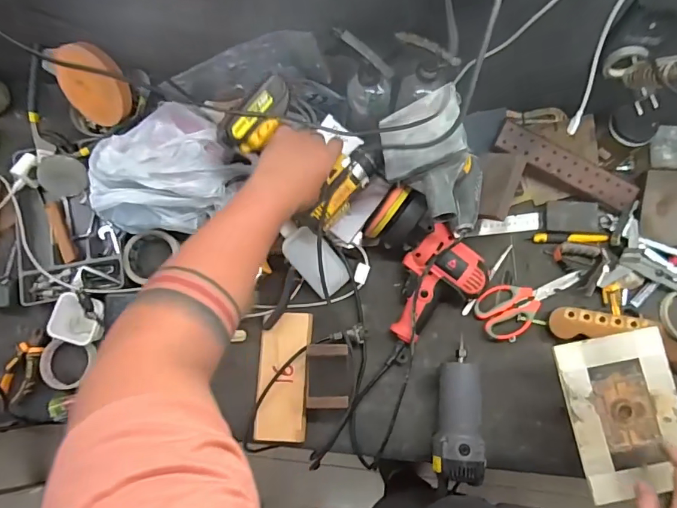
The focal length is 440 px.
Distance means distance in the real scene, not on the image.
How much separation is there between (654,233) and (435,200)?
41.1 centimetres

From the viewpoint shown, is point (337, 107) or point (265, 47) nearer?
point (265, 47)

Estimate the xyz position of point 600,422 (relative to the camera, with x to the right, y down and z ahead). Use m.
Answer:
(0.355, 0.228, 0.572)

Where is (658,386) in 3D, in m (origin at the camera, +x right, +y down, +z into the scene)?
(0.435, 0.179, 0.574)

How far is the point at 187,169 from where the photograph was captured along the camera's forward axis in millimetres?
673

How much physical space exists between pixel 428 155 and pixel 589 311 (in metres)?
0.363

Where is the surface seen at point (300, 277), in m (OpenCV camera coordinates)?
(-0.060, 0.039, 0.723)

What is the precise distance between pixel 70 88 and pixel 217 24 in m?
0.280

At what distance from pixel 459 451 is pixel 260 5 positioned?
0.688m

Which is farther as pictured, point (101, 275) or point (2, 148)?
point (2, 148)

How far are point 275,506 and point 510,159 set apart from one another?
1198 mm

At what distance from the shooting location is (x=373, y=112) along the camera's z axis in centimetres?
70.4

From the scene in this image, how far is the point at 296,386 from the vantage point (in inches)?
27.15

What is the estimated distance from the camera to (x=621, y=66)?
58.2cm

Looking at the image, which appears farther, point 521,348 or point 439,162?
point 521,348

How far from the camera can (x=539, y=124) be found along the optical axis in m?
0.721

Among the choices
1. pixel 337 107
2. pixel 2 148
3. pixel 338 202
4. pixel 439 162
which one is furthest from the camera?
pixel 2 148

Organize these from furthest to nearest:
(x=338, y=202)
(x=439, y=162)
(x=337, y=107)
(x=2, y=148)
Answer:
(x=2, y=148), (x=337, y=107), (x=338, y=202), (x=439, y=162)

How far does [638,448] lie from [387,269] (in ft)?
1.425

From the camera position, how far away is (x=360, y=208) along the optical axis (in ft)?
2.554

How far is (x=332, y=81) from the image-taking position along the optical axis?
26.47 inches

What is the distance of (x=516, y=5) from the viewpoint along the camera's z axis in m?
0.571

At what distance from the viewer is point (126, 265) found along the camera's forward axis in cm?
75.0
